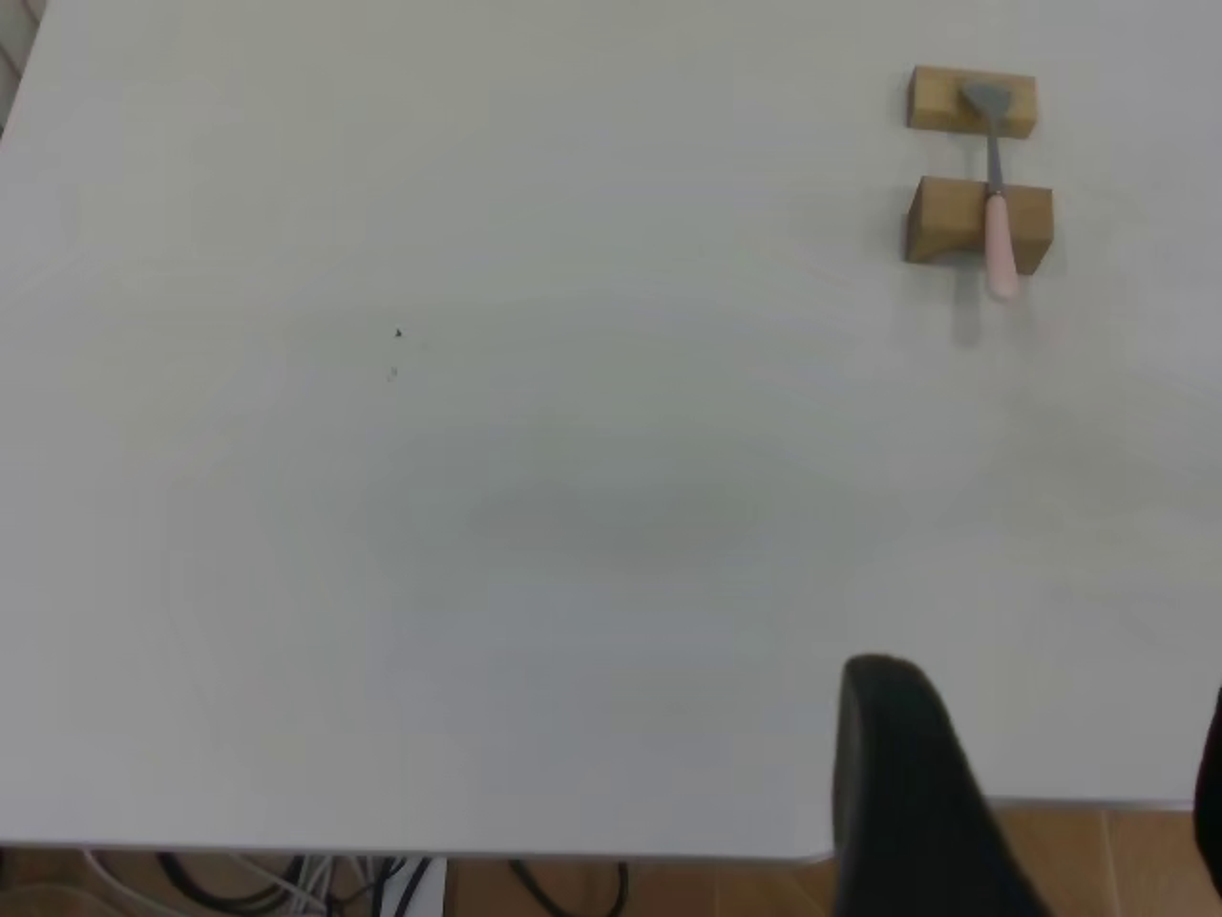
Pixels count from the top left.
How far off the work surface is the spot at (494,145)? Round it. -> 0 cm.
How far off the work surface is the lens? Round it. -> 47 cm.
